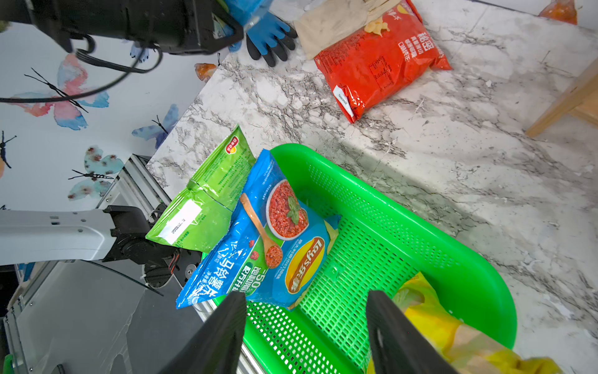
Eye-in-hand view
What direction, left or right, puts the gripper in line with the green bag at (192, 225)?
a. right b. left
b

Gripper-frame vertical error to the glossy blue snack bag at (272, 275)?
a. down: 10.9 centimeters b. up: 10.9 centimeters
a

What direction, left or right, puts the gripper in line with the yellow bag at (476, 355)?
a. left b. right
b

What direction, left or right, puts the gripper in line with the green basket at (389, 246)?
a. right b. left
a

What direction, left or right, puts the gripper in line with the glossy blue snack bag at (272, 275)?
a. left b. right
a

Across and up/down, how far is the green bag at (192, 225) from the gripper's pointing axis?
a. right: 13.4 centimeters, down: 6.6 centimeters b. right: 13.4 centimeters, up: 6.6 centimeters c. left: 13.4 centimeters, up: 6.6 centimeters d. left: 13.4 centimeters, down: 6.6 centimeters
d

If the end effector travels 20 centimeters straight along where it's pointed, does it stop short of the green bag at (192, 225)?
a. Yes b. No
b

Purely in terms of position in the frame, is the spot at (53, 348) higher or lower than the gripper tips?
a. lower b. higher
a

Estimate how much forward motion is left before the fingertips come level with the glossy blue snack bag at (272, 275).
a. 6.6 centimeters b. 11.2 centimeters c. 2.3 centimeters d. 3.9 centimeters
b

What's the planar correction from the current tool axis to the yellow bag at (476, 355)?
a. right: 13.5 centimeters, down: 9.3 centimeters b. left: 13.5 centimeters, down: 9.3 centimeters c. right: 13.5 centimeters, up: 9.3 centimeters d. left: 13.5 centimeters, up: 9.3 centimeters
a

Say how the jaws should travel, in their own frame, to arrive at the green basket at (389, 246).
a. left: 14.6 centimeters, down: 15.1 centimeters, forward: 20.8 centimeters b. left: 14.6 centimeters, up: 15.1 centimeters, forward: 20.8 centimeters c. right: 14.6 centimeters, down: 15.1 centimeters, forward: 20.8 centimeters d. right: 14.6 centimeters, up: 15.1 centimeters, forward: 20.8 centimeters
c

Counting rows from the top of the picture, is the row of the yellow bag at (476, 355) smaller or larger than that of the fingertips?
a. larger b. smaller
a

